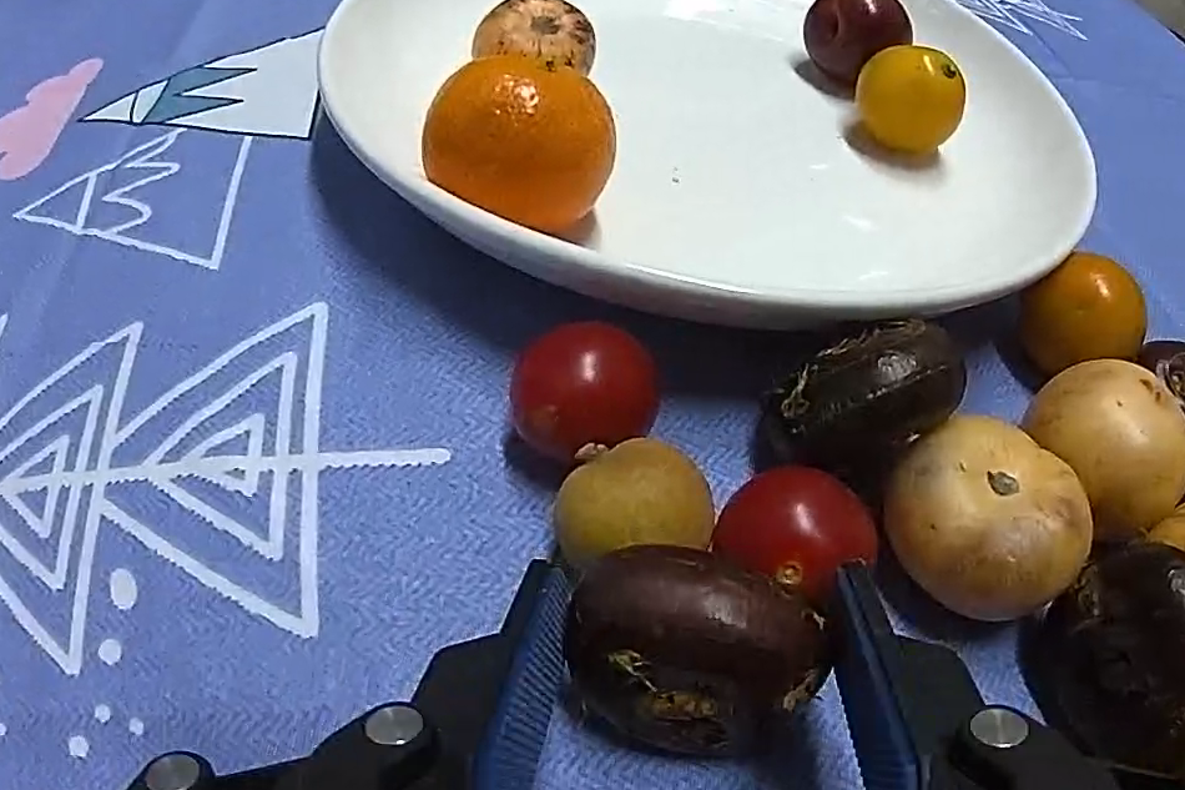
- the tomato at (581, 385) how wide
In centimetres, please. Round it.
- 3 cm
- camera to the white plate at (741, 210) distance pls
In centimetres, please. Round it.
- 22 cm
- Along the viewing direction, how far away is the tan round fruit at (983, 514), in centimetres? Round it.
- 14 cm
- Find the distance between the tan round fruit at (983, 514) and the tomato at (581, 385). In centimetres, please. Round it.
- 8 cm
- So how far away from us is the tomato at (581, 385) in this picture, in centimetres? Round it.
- 14 cm
